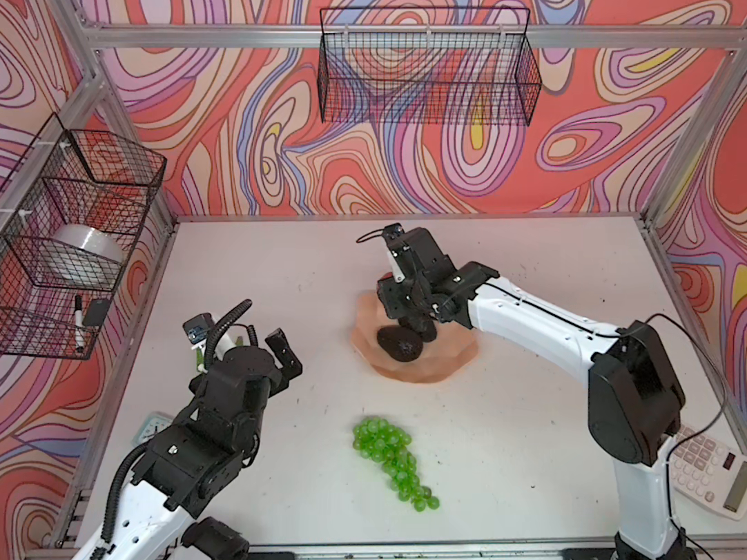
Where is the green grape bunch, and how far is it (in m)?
(377, 440), 0.835 m
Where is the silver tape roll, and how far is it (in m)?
(73, 254), 0.708 m
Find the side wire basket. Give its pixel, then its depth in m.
(44, 264), 0.728 m
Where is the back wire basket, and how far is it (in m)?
(458, 66), 1.000 m
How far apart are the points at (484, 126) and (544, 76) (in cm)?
15.8
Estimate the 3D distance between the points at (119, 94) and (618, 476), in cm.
107.9
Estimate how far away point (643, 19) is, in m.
0.934
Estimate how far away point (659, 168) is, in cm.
119.0
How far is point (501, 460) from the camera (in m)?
0.870
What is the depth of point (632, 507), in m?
0.618
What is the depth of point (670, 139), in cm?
112.5
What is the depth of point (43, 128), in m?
0.773
